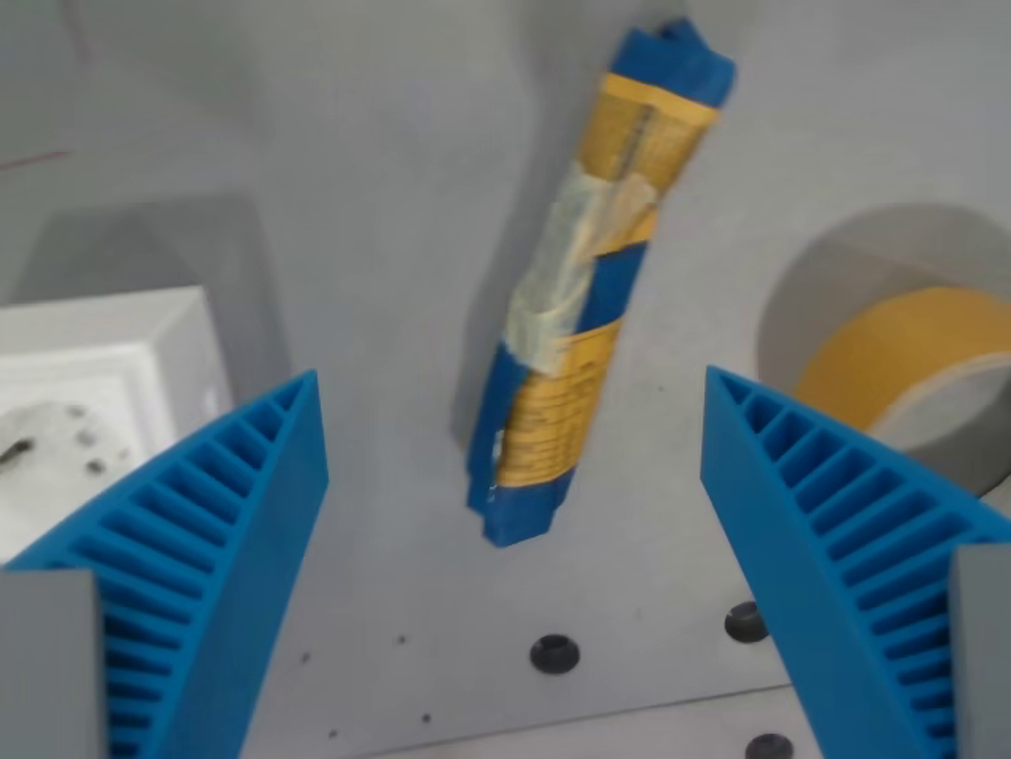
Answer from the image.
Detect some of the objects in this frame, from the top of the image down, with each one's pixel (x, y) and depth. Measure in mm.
1. blue and yellow packet: [662, 92], 234 mm
2. yellow tape roll: [904, 350], 264 mm
3. white box: [92, 389], 249 mm

